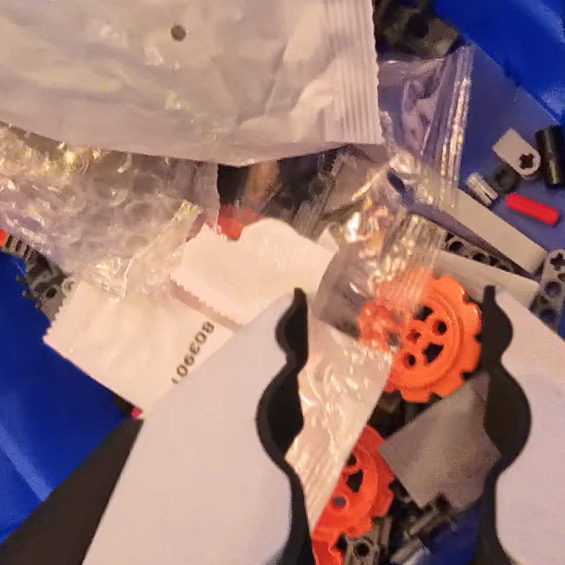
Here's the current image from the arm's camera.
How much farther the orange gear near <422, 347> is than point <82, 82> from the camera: 29 mm.
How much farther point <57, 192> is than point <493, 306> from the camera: 63 mm.
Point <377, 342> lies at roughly 159 mm from the camera.
